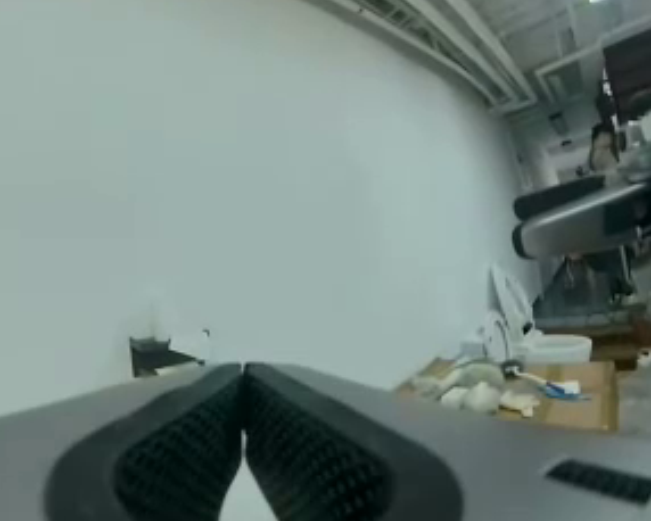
Judging by eye, point <294, 226> is 1078 mm from the camera.
Judging by eye, point <165, 133> is 771 mm from the camera.
Judging by eye, point <235, 424> is 106 mm from the camera.
Judging by eye, the holder located at <162, 353> is 656 mm from the camera.
Judging by eye, point <67, 98> is 583 mm from the camera.
